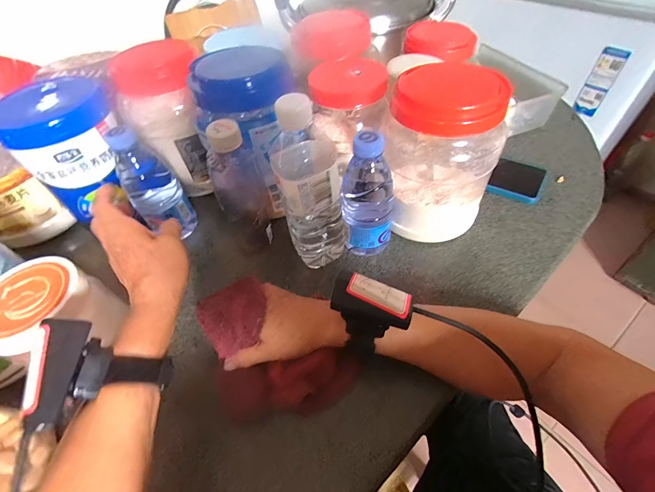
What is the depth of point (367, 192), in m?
0.354
